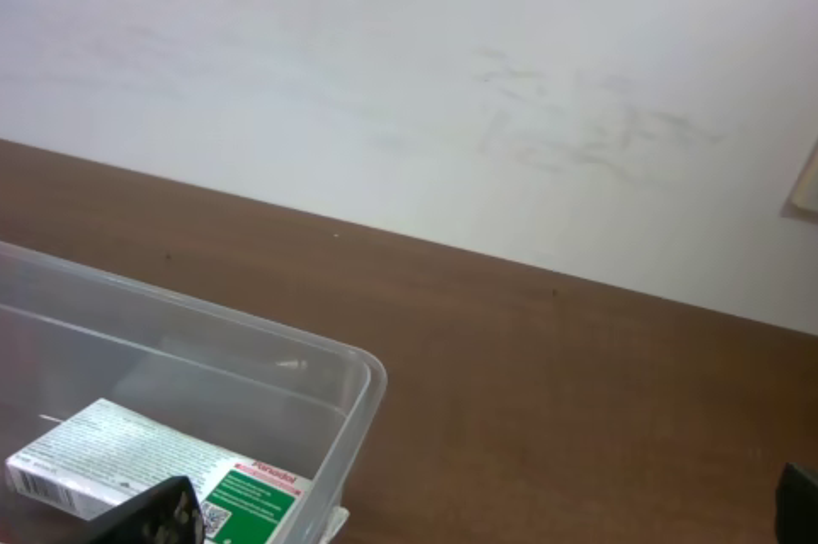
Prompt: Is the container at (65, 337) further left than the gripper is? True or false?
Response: True.

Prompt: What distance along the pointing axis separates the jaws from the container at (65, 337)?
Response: Around 17.4 centimeters.

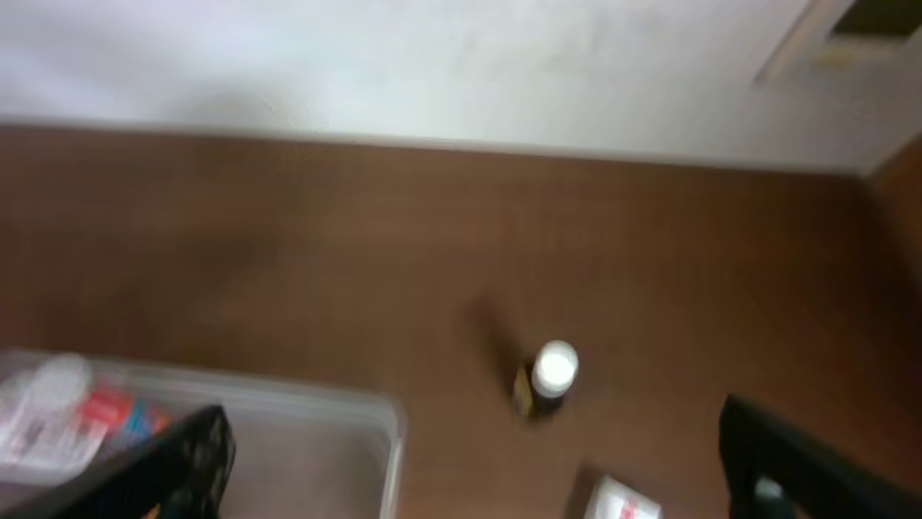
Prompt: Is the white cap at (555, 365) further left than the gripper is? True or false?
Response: False.

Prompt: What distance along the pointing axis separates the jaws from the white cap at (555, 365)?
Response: Around 22.2 centimeters.

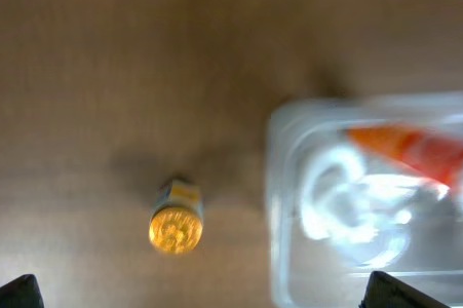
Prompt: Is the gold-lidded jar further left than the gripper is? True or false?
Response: True.

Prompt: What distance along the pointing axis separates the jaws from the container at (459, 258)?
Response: Around 17.9 centimeters.

